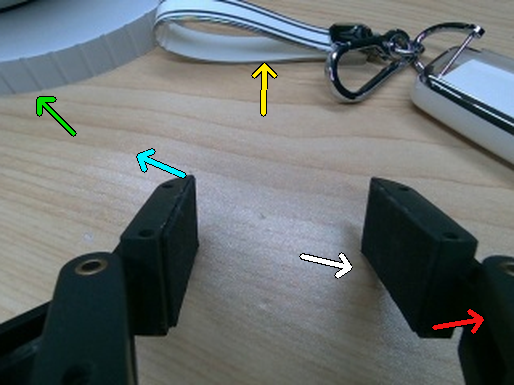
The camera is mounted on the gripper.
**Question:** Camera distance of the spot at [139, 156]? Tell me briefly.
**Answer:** 12.4 cm from the camera.

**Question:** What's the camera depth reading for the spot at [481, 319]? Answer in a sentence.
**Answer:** It's about 6.2 cm away.

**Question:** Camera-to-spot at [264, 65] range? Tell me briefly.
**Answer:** Somewhere near 14.8 cm.

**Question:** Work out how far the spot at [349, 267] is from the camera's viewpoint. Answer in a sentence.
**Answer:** The depth is 10.5 cm.

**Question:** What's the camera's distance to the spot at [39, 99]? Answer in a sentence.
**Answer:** It's about 13.7 cm away.

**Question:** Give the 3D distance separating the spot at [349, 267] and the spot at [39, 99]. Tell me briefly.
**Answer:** ~13.3 cm

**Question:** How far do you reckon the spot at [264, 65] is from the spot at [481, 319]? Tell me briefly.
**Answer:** About 12.1 cm.

